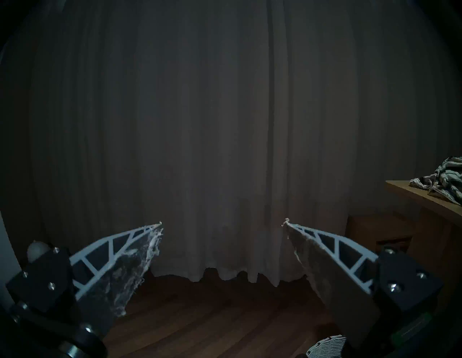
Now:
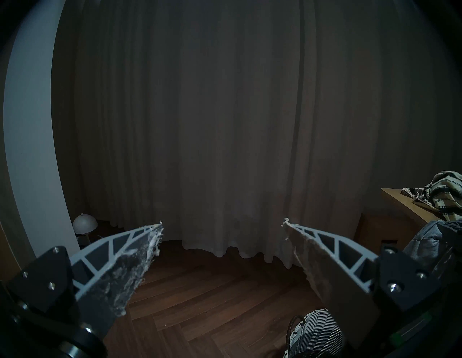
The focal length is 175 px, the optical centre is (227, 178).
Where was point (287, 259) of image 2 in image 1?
[274, 275]
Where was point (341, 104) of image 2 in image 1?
[317, 98]
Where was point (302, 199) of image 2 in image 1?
[284, 205]
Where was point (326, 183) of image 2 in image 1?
[308, 186]
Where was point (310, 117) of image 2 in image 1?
[285, 113]
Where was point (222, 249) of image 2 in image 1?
[198, 272]
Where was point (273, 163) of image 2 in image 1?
[248, 167]
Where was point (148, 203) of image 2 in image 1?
[106, 226]
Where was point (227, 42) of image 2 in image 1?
[189, 35]
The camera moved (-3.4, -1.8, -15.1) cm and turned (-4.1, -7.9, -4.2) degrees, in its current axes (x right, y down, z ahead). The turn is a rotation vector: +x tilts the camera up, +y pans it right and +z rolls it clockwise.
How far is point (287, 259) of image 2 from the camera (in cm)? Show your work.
In image 1: (274, 275)
Lens distortion: too large to triangulate
Depth by eye: about 113.6 cm
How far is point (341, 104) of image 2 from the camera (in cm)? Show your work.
In image 1: (317, 98)
Lens distortion: too large to triangulate
Depth by eye: about 88.2 cm
